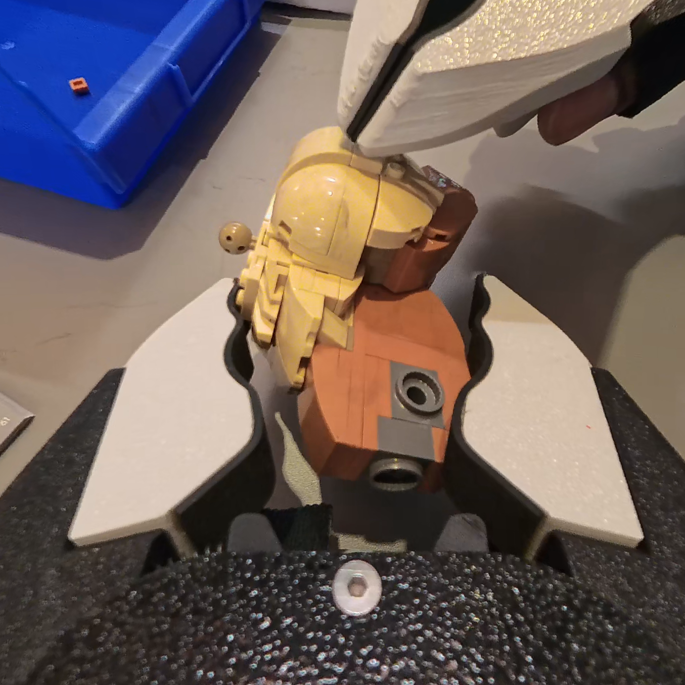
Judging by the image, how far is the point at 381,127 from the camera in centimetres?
8.7

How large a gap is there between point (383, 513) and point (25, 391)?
0.153 meters

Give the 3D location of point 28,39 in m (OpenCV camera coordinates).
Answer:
(-0.200, -0.195, 0.255)

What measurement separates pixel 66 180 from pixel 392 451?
0.200m

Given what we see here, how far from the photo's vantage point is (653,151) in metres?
0.234

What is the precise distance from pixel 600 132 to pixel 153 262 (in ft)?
0.906

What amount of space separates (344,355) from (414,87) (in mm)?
60

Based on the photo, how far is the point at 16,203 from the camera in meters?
0.211

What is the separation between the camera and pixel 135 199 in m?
0.213

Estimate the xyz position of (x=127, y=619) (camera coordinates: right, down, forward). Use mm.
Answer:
(-24, 31, 50)

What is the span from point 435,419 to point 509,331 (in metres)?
0.028

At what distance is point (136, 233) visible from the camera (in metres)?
0.206

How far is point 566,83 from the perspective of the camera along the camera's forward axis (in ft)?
0.256

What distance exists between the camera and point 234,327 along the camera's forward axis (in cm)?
10.1

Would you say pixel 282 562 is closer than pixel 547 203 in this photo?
Yes

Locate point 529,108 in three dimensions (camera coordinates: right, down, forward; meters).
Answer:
(0.042, -0.052, 0.084)

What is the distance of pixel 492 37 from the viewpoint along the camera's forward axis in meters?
0.073

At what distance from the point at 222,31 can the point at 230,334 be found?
0.202 metres

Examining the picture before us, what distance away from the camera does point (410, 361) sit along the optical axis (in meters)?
0.103
